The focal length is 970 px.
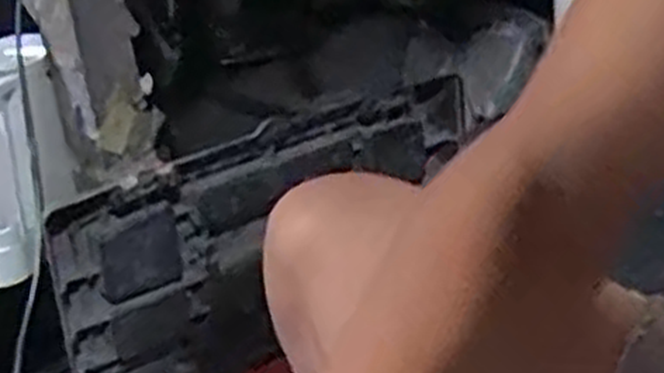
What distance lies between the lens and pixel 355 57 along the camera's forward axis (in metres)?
1.90

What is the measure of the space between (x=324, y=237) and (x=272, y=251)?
0.04m

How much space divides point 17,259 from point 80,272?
5.1cm

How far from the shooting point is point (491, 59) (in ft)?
4.51

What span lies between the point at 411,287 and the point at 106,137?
0.41m

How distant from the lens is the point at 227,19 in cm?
176.5

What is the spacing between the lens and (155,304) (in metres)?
0.80

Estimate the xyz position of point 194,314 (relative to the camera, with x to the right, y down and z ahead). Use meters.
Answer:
(-0.117, 0.110, 0.825)

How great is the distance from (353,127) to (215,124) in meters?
0.96

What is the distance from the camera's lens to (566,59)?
36.8cm

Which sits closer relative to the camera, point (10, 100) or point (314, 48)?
point (10, 100)

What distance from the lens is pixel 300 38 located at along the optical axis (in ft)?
6.14

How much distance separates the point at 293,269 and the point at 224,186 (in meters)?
0.28

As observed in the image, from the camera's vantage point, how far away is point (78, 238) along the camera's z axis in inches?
28.94

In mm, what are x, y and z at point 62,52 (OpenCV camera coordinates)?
(-206, -102, 722)

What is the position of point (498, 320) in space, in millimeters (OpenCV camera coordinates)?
(67, 54, 400)

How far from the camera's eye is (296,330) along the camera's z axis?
54.2 centimetres

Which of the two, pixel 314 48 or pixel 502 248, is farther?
pixel 314 48

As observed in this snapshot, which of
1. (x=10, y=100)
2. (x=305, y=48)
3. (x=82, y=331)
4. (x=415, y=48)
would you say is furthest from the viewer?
(x=305, y=48)

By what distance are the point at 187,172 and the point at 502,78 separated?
2.218 feet

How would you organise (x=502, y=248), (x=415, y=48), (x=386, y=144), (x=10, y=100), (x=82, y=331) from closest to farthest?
1. (x=502, y=248)
2. (x=10, y=100)
3. (x=82, y=331)
4. (x=386, y=144)
5. (x=415, y=48)

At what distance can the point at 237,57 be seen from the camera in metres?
1.80
